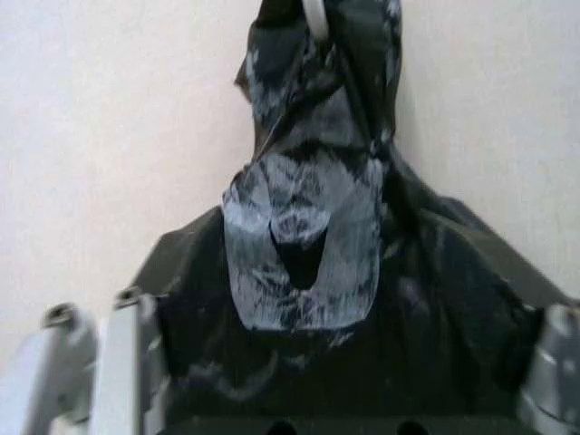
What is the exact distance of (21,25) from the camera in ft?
0.703

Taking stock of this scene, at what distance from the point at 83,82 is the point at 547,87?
25.8 centimetres

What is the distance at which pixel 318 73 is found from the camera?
111mm

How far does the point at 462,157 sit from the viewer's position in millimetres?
129

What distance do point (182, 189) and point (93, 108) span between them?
0.271 feet

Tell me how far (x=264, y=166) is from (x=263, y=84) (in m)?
0.028

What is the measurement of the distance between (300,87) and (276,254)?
48mm

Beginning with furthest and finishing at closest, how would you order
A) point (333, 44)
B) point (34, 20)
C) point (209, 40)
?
point (34, 20), point (209, 40), point (333, 44)

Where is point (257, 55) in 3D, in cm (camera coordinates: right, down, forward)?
(-1.2, -4.8, 11.6)

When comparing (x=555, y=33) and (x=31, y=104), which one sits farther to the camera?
(x=31, y=104)

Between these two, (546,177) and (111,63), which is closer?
(546,177)

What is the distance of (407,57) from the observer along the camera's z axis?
0.437 feet

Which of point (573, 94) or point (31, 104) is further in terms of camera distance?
point (31, 104)

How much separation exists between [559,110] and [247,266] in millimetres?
131

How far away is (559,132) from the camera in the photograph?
116 millimetres

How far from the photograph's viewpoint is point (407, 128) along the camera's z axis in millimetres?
136

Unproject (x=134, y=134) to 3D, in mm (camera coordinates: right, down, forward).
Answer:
(-97, -40, 187)

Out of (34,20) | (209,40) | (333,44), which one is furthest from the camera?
(34,20)

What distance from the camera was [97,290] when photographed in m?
0.216

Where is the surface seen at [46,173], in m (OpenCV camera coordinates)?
(-0.183, -0.026, 0.221)

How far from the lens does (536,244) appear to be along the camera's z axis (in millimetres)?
123

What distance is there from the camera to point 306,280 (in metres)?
0.108

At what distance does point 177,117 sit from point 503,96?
164 millimetres
